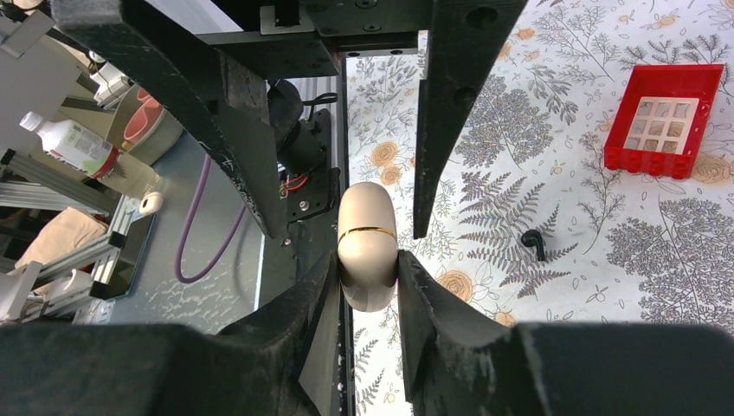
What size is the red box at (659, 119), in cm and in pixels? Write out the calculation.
Real span ≈ 10.2 cm
Edges: (644, 172), (676, 65)
Span in the image = sqrt((676 - 644)^2 + (172 - 65)^2) = 112 px
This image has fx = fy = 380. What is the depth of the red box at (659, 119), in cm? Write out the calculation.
Distance = focal length * real span / span in the image = 380 * 10.2 / 112 = 34.6 cm
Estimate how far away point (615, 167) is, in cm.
33.9
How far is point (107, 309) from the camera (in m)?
0.65
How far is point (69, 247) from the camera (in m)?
1.18
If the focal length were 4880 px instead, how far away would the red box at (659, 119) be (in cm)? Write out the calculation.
Distance = focal length * real span / span in the image = 4880 * 10.2 / 112 = 444.4 cm
